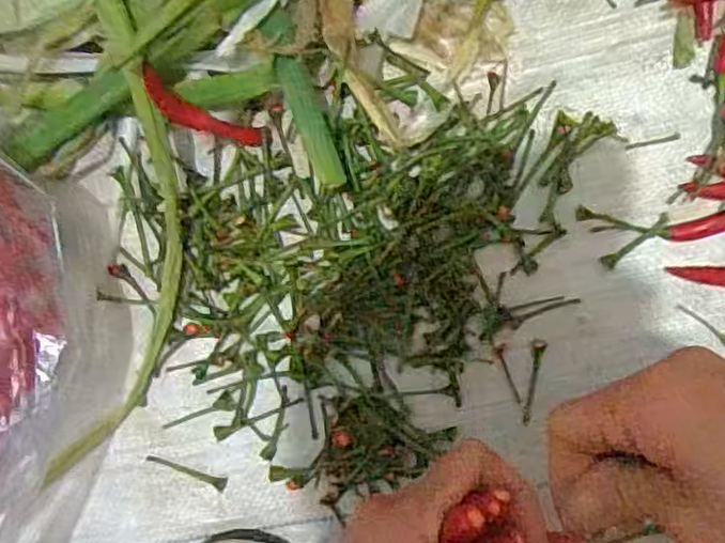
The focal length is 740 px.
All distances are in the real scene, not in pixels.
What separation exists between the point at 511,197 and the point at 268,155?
0.422ft

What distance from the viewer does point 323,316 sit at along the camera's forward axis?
1.304ft

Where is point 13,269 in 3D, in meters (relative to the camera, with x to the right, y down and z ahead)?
(-0.160, -0.001, 0.337)

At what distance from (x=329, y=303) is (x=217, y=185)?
87 mm

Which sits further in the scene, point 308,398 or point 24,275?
point 308,398

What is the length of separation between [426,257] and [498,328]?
55mm

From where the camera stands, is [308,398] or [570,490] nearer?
[570,490]

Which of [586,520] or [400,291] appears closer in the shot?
[586,520]

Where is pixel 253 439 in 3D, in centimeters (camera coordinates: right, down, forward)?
(-6.1, 9.5, 41.6)

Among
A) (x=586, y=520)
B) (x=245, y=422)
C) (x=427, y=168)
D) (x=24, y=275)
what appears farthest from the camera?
(x=245, y=422)

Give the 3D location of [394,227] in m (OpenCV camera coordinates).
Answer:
(0.016, -0.023, 0.382)

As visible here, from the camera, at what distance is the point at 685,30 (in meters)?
0.360

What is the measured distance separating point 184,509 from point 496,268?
228 millimetres

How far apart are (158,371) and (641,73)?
0.302 meters

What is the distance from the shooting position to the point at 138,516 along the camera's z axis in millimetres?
435

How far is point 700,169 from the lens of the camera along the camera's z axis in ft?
1.211

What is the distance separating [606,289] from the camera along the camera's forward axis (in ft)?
1.264

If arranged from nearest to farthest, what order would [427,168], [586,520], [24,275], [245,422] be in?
[586,520] → [24,275] → [427,168] → [245,422]

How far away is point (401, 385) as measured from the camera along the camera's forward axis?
399mm

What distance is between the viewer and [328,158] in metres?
0.348

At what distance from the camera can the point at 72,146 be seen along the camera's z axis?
15.58 inches

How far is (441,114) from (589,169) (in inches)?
3.22

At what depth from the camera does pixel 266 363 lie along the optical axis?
40.7cm
